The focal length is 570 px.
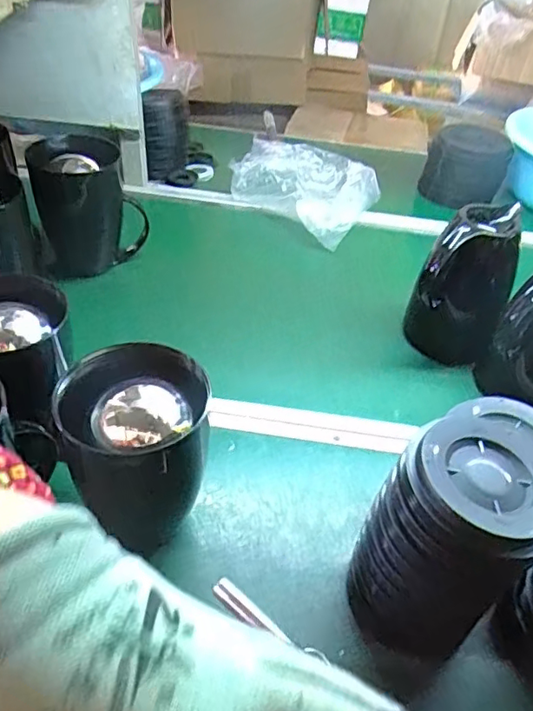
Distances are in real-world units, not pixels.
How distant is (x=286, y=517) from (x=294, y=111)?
4.832ft

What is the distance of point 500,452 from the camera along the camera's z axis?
45.1cm

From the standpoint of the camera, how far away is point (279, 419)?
705 mm

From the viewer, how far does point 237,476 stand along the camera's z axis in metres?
0.636

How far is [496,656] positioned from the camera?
1.715ft

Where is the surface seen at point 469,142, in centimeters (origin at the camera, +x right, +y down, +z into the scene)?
(41.8, -44.0, 116.9)

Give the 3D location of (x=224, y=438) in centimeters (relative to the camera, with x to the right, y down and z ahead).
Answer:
(-5.0, 9.9, 67.6)

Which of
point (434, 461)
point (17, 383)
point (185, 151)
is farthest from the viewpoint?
point (185, 151)

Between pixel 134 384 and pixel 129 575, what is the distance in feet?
1.004

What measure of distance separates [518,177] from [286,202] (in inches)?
20.26

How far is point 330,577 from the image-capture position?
22.15 inches

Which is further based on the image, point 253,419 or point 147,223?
point 147,223

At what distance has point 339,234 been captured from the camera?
1035 mm

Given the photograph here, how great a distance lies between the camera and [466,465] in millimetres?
437

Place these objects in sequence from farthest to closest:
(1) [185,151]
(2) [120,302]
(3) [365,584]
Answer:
1. (1) [185,151]
2. (2) [120,302]
3. (3) [365,584]

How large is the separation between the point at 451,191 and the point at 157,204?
2.042 feet

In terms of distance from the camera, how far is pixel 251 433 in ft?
2.264

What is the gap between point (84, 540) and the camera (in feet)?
0.709

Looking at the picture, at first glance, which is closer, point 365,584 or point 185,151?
point 365,584

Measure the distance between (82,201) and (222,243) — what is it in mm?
247

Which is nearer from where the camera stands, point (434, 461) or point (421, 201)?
point (434, 461)

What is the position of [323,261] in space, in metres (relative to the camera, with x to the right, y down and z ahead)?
(0.098, -0.163, 0.980)

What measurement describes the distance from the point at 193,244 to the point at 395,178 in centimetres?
50.3
